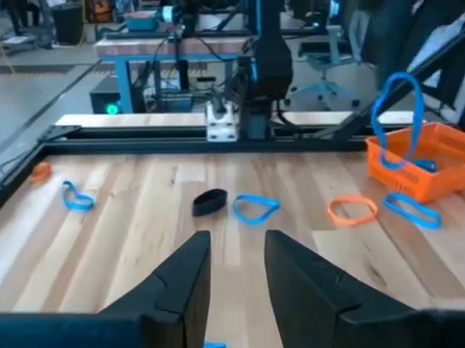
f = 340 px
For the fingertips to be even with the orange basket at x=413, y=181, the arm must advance 12 inches.
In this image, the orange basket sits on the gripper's right.
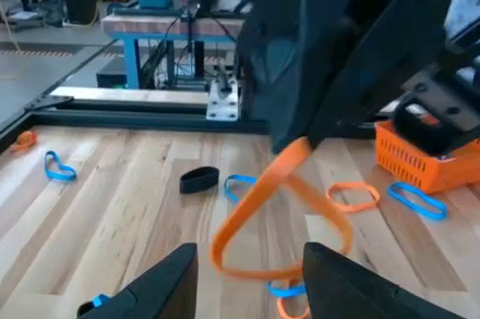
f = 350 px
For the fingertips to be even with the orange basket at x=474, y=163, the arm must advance 12 inches.
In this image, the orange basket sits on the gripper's right.
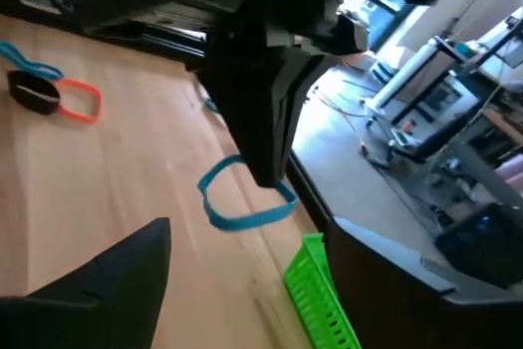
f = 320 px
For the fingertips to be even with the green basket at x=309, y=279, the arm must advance 6 inches.
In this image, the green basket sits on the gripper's right.
